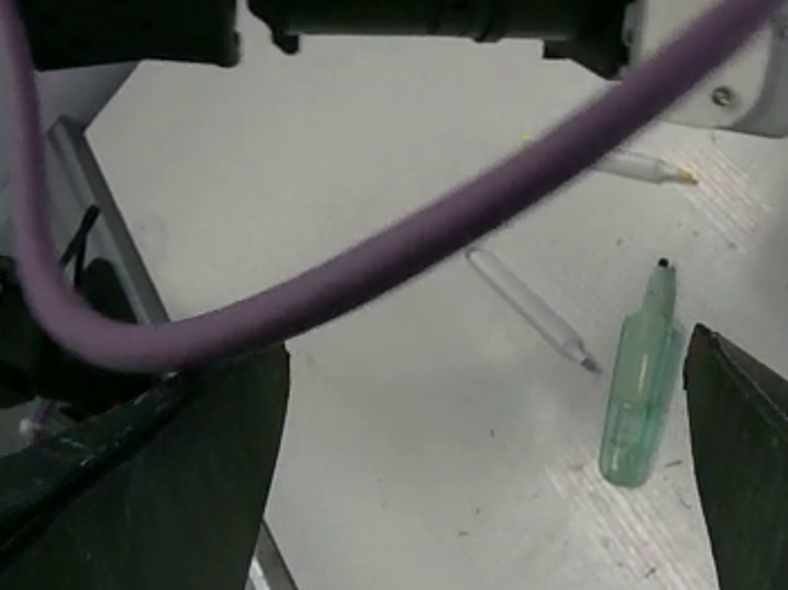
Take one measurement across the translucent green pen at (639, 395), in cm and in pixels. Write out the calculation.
Physical size ≈ 11.7 cm
Opposite edges: (619, 486), (669, 260)
Apparent size = √((669 − 619)² + (486 − 260)²) = 231 px
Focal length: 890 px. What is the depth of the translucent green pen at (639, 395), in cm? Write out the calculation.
Depth = focal length × physical size / apparent size = 890 × 11.7 / 231 = 45.1 cm
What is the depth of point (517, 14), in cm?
28.4
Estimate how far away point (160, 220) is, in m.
0.712
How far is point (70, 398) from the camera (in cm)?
62.2
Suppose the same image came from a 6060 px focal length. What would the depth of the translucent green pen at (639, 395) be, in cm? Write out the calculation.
Depth = focal length × physical size / apparent size = 6060 × 11.7 / 231 = 306.9 cm
